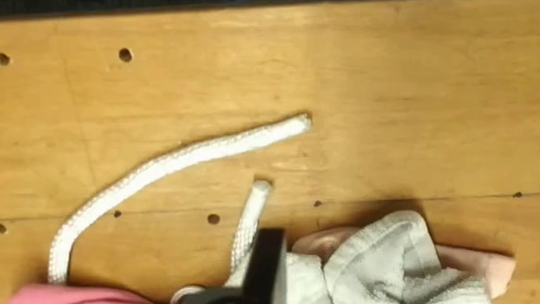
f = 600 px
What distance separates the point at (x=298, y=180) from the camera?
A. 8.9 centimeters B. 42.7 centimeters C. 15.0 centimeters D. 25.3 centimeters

B.

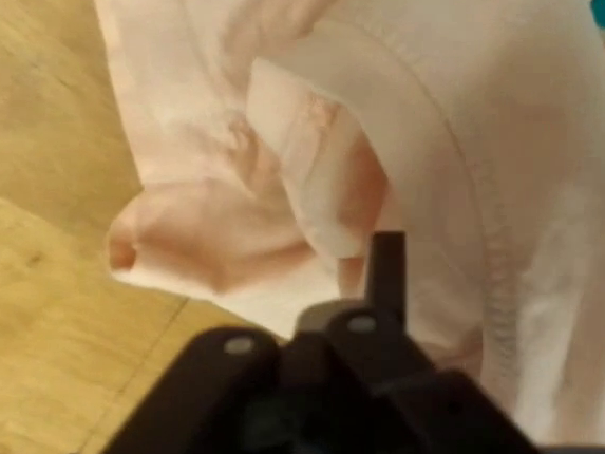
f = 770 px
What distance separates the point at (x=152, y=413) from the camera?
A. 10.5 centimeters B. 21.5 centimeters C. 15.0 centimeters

A.

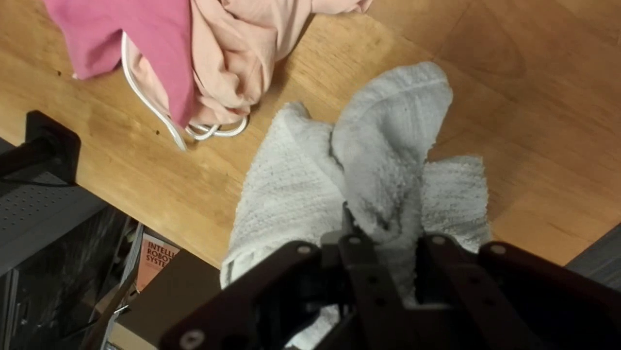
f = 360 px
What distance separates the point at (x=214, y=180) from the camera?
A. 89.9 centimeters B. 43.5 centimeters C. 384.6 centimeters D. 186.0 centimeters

B.

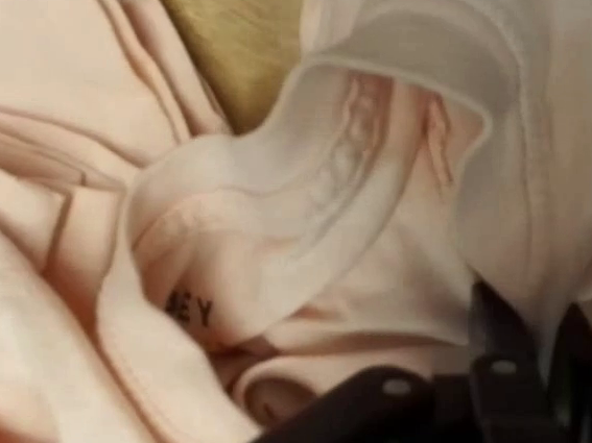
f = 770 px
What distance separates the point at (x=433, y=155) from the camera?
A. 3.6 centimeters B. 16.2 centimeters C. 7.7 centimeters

B.

